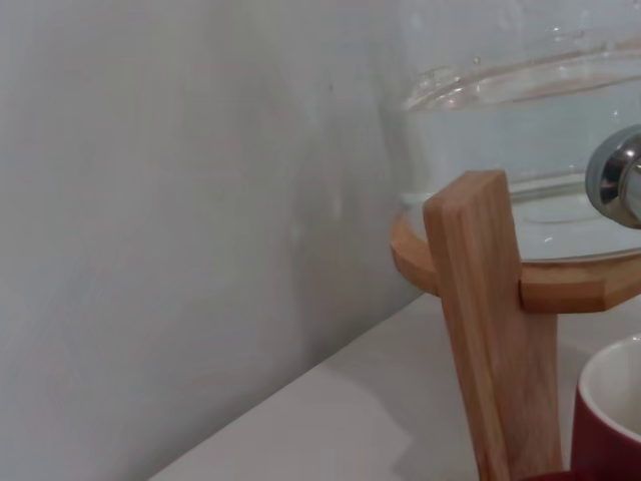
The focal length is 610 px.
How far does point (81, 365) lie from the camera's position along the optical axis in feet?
1.031

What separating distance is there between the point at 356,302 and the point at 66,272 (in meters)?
0.202

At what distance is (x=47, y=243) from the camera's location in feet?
0.967

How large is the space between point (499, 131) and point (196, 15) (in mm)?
181

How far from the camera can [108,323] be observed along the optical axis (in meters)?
0.320

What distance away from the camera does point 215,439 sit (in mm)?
347

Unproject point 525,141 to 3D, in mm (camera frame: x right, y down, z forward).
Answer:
(78, -37, 226)

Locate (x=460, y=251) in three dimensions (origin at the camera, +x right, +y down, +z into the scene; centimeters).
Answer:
(4.6, 0.2, 19.3)

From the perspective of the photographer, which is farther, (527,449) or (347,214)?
(347,214)

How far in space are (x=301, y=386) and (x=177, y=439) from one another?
3.09 inches

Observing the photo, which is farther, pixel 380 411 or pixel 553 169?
pixel 380 411

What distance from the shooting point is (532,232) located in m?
0.237

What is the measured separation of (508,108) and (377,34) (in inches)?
8.18

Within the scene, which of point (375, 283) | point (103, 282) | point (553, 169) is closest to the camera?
point (553, 169)

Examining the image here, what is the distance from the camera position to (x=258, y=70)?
357 mm

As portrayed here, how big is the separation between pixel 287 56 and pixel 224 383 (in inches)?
7.92

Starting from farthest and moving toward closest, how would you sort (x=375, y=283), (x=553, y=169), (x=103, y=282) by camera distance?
(x=375, y=283), (x=103, y=282), (x=553, y=169)

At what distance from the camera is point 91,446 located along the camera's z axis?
0.324 meters

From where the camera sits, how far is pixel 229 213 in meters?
0.358

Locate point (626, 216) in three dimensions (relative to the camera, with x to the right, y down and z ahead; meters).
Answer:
(0.099, -0.008, 0.195)

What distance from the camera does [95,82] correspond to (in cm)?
29.8

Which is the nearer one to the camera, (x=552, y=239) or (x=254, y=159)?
(x=552, y=239)

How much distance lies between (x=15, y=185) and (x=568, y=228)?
238 millimetres
